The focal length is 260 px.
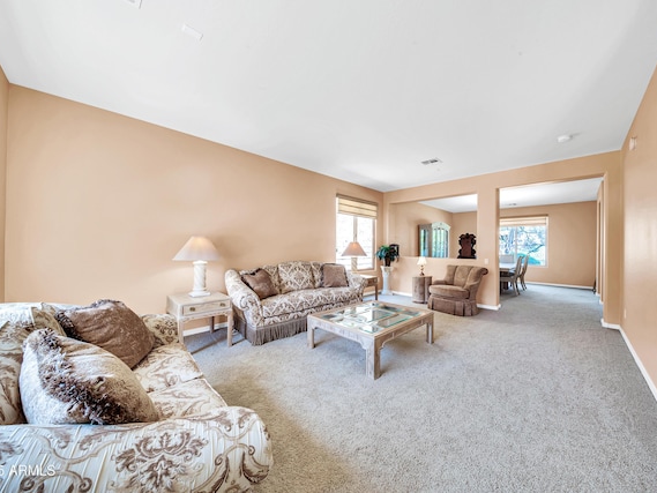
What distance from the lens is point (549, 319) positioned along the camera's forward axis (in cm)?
415

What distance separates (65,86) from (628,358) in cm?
624

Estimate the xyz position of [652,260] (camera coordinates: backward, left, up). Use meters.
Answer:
(-2.03, -2.71, -0.11)

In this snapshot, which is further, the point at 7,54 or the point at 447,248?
the point at 447,248

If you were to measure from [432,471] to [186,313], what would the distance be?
2.64 meters

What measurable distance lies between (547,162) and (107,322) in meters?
5.82

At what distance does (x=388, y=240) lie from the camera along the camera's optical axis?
653 cm

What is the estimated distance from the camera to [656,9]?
1499 mm

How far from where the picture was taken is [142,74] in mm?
2350

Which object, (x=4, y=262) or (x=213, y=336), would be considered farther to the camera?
(x=213, y=336)

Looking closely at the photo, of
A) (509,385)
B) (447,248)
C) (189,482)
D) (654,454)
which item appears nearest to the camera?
(189,482)

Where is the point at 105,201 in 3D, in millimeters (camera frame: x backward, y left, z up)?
(-2984, 2405, 494)

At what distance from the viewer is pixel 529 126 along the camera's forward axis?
9.67ft

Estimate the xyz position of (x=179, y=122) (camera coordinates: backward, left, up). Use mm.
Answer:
(-3222, 1758, 1478)

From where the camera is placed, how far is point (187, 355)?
6.34 ft

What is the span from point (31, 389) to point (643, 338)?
165 inches

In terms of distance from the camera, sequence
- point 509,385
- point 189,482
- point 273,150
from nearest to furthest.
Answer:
point 189,482, point 509,385, point 273,150

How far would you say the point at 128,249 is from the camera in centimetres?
313

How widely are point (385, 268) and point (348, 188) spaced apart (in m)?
2.19

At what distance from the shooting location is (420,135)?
3.33 m

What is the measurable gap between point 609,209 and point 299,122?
4.53m

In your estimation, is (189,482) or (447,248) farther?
(447,248)

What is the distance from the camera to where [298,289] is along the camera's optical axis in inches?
164
